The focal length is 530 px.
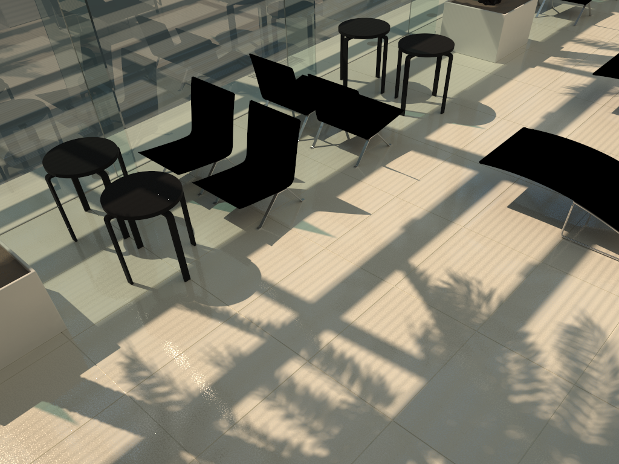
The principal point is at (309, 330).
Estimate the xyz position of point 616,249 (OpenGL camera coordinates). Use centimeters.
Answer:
(286, 75, -491)

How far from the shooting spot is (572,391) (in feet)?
12.7

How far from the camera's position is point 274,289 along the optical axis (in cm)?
470

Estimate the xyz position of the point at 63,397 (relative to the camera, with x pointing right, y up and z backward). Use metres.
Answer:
(-1.86, -0.51, -3.97)

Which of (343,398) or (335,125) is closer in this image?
(343,398)

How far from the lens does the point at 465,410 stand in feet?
12.4

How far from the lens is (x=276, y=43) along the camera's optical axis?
22.4 ft

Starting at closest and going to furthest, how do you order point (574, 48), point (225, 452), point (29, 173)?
point (225, 452) < point (29, 173) < point (574, 48)

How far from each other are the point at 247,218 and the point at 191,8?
96.2 inches

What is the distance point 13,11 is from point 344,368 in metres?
4.17

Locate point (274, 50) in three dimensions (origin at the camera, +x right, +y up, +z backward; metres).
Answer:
(-0.45, 3.64, -6.85)

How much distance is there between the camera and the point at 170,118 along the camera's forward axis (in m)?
6.19

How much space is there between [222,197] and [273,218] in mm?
592

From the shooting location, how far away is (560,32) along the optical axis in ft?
28.2

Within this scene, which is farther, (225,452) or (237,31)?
(237,31)

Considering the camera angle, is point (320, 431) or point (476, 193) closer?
point (320, 431)

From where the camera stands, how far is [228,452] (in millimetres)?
3615

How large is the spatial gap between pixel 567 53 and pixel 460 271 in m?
5.54

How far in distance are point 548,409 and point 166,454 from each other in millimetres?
2709

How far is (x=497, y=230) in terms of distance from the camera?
16.9ft

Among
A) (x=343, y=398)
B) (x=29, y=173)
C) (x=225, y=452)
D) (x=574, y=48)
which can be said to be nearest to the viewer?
(x=225, y=452)

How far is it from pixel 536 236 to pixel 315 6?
443cm

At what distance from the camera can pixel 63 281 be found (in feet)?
16.0
